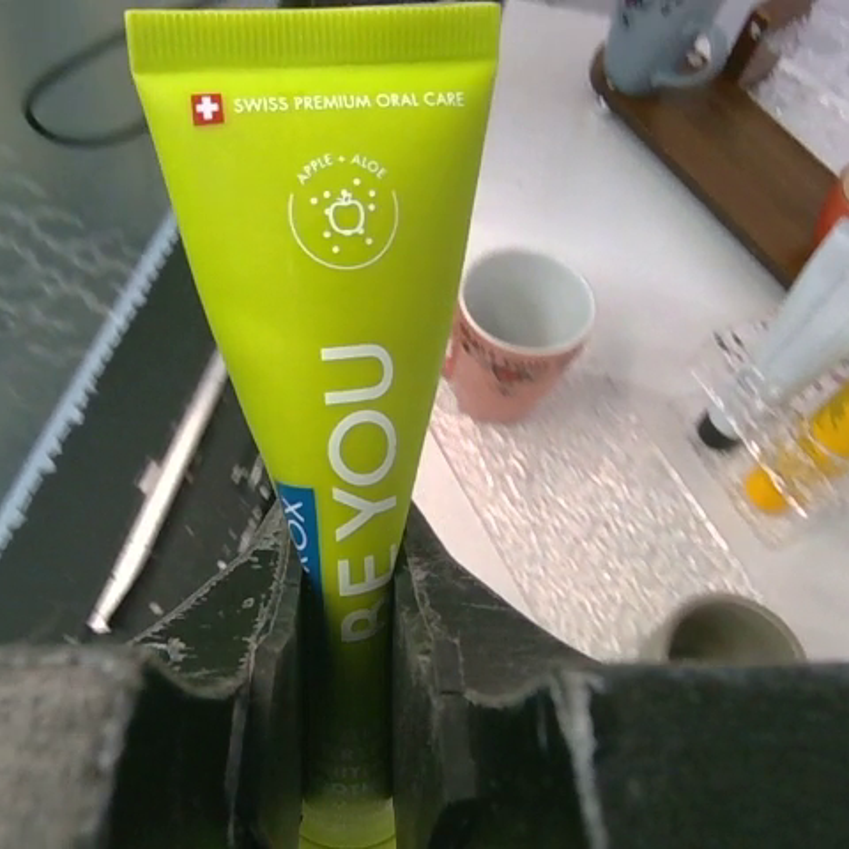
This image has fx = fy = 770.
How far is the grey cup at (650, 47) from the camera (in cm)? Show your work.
True size ≈ 8.3 cm
Endpoints: (605, 47), (727, 47)
Apparent size = 727 - 605 = 122 px
Depth = focal length × true size / apparent size = 770 × 8.3 / 122 = 52.4 cm
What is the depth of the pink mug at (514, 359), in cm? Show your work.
True size ≈ 9.2 cm
Endpoints: (501, 421), (538, 254)
Apparent size = √((538 - 501)² + (421 - 254)²) = 171 px
Depth = focal length × true size / apparent size = 770 × 9.2 / 171 = 41.4 cm
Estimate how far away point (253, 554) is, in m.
0.109
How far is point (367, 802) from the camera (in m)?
0.123
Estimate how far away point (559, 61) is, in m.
0.623
